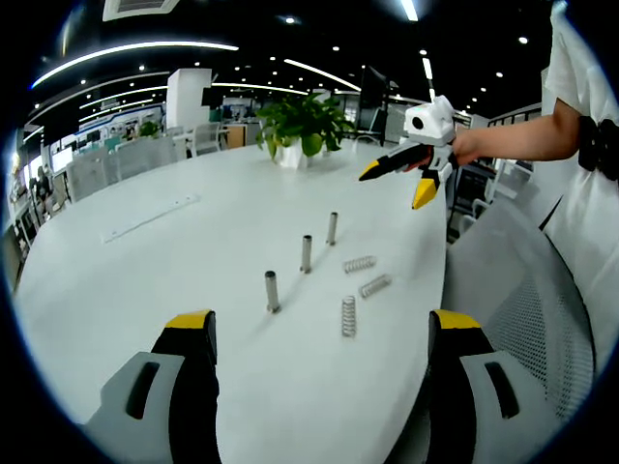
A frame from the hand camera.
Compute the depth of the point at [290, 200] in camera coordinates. Approximately 49.9 cm.
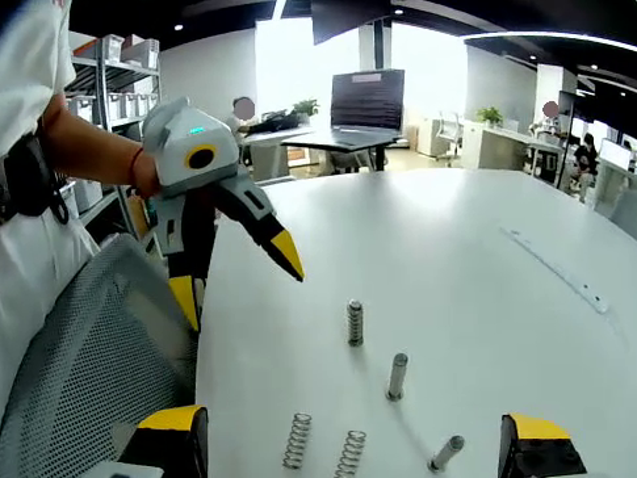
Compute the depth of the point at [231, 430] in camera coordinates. Approximately 19.9 cm.
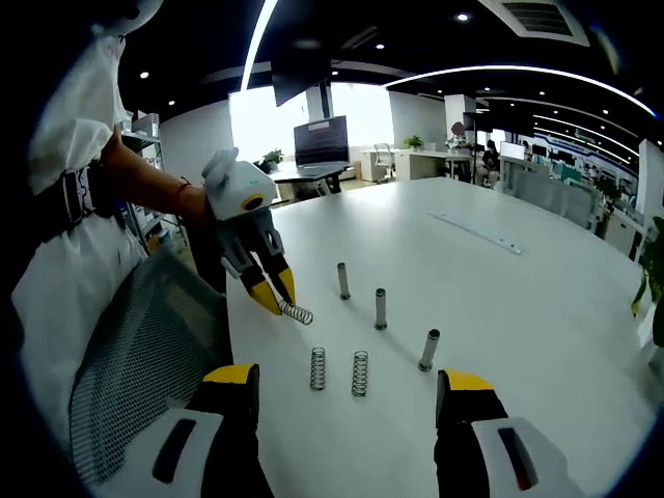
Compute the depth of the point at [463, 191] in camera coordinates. Approximately 85.0 cm.
